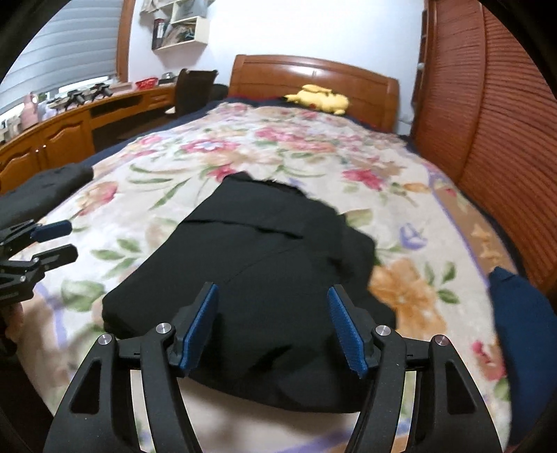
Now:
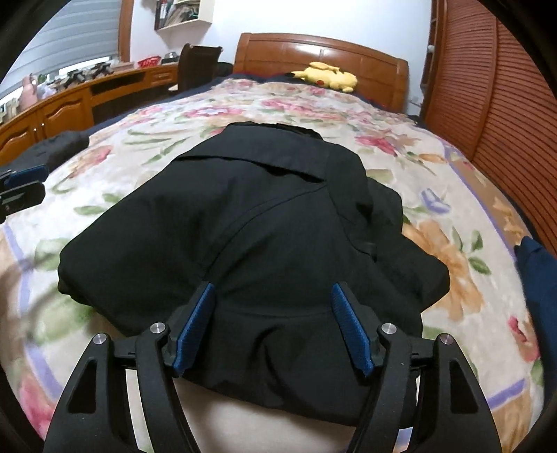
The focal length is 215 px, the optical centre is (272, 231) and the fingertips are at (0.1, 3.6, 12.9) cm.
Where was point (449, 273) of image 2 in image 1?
[412, 309]
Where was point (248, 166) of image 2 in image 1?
[242, 228]
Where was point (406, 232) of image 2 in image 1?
[376, 275]
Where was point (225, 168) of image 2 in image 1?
[223, 230]
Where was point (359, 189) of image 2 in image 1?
[332, 243]
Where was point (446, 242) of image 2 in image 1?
[416, 278]
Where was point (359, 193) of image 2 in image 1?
[331, 247]
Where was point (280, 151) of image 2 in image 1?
[269, 212]
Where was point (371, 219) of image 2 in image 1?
[340, 269]
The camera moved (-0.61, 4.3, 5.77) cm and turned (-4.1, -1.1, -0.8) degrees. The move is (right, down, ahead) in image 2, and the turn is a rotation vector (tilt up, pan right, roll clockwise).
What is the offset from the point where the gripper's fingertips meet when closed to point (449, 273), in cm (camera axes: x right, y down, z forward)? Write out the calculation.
In image 1: (412, 309)
Lens distortion: too large to triangulate
Depth by eye ≈ 18.5 cm
Right of the camera ≈ 21.0 cm
Down from the camera ≈ 4.9 cm
From the fingertips = (right, down, depth) - fingertips = (21.0, 4.9, 18.5) - (0.1, 3.6, 12.9) = (20.9, 1.3, 5.6) cm
Would the fingertips close on that exact spot? no
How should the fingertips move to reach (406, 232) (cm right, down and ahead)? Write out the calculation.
In image 1: (376, 275)
Lens distortion: too large to triangulate
Depth by eye ≈ 22.4 cm
Right of the camera ≈ 16.2 cm
Down from the camera ≈ 0.2 cm
From the fingertips = (right, down, depth) - fingertips = (16.2, 0.2, 22.4) - (0.1, 3.6, 12.9) = (16.1, -3.4, 9.5) cm
Would the fingertips close on that exact spot? no
